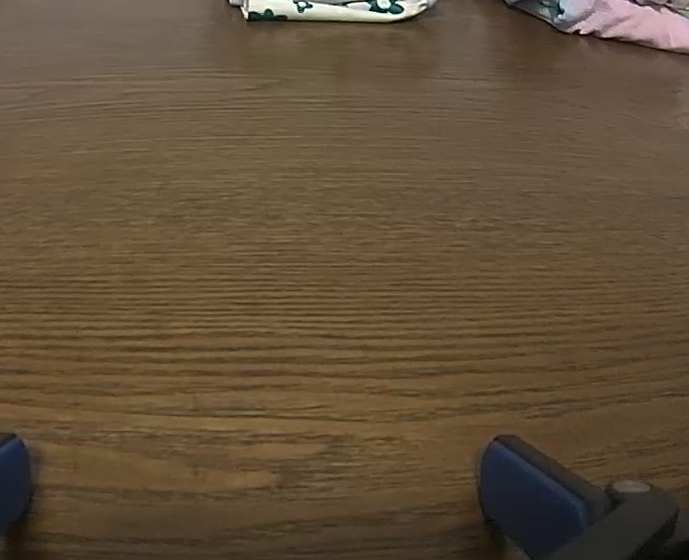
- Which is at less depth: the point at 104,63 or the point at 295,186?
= point at 295,186
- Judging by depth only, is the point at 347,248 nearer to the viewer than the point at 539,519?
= nope
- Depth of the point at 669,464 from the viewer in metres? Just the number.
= 0.167
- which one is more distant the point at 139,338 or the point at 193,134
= point at 193,134
